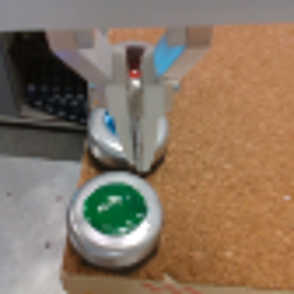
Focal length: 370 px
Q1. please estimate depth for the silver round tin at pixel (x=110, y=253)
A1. 9.6 inches

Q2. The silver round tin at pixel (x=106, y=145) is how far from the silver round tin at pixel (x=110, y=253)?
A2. 3.2 inches

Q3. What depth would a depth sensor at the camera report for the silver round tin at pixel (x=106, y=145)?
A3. 11.1 inches

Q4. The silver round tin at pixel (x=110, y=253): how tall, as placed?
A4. 1.3 inches

